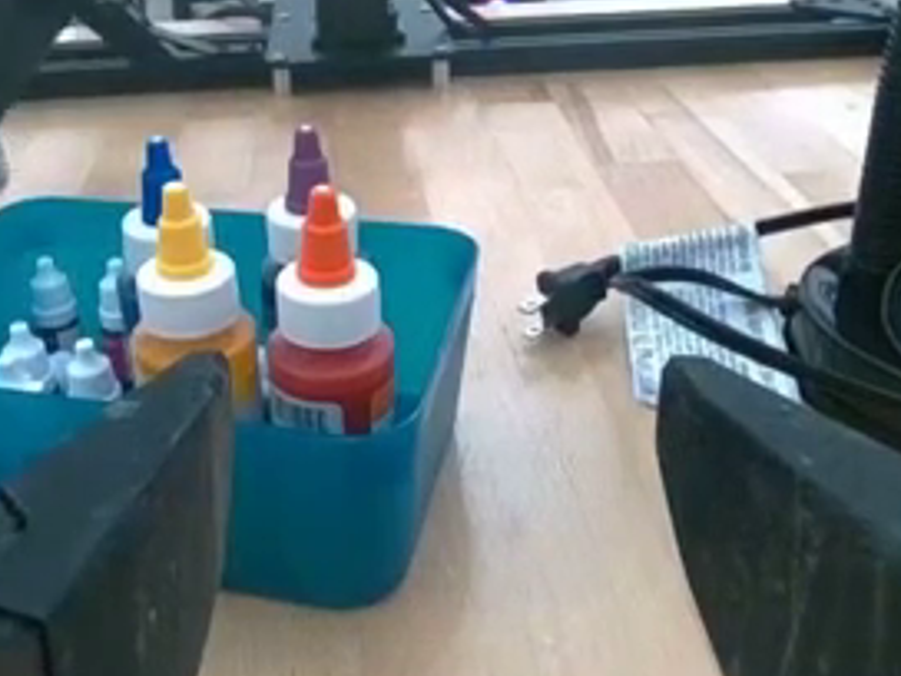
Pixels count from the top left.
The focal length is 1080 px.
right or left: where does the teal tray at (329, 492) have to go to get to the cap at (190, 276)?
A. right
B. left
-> B
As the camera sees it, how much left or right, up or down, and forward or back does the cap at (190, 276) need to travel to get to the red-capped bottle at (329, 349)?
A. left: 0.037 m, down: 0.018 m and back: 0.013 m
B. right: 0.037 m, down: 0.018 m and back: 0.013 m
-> B
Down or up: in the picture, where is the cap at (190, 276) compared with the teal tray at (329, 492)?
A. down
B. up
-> B
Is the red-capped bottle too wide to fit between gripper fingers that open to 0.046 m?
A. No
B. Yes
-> A
